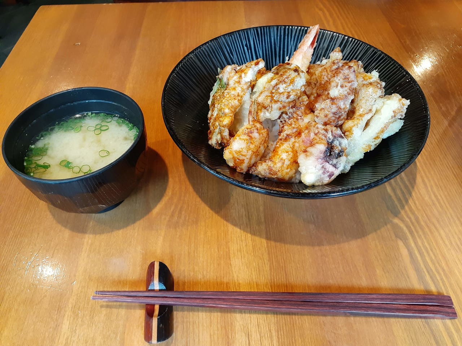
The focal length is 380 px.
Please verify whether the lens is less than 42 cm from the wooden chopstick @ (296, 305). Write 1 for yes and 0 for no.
1
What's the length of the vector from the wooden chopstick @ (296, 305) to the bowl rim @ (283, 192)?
7.2 cm
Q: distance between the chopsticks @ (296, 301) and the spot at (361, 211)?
9.8 cm
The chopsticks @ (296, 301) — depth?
24.5 cm
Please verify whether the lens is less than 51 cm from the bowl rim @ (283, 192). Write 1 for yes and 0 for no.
1
